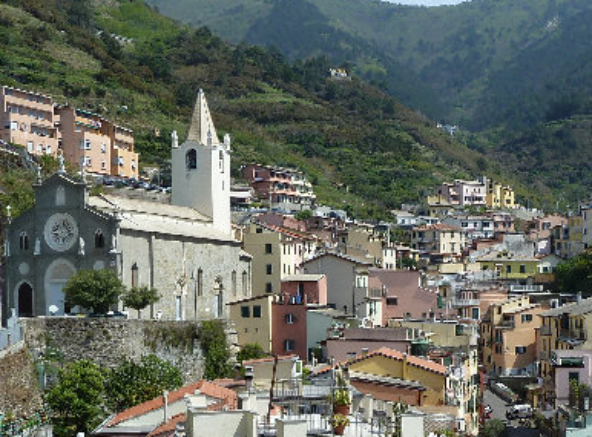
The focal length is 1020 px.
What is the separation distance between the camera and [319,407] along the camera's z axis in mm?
26193

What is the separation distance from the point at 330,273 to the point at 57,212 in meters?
19.8

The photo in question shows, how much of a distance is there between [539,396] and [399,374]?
19.4m

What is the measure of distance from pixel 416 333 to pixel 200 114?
25.5 meters

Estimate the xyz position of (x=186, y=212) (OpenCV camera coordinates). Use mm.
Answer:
(-7267, -334, 70210)

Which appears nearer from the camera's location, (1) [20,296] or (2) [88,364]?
(2) [88,364]

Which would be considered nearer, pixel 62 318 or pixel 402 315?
pixel 62 318

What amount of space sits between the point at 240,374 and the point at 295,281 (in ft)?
62.5

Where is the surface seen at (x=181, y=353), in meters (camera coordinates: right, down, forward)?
(-5.32, 6.39, 48.60)

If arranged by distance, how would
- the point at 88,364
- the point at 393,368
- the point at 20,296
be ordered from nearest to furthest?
the point at 88,364
the point at 393,368
the point at 20,296

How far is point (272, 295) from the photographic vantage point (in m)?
68.4

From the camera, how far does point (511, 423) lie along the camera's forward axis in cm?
5457

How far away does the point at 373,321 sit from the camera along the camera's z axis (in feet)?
219

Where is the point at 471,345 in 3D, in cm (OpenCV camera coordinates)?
(1136, 825, 6499)

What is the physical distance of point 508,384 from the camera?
65.9 m

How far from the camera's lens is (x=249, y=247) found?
76621 mm

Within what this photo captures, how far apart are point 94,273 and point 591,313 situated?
29065 mm

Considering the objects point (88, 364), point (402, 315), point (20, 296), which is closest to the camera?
point (88, 364)

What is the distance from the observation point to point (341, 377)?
96.7 ft

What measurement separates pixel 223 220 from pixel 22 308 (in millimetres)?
18314

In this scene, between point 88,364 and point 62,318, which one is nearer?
point 88,364

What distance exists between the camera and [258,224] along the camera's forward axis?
257ft

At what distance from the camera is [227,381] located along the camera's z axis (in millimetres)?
39915
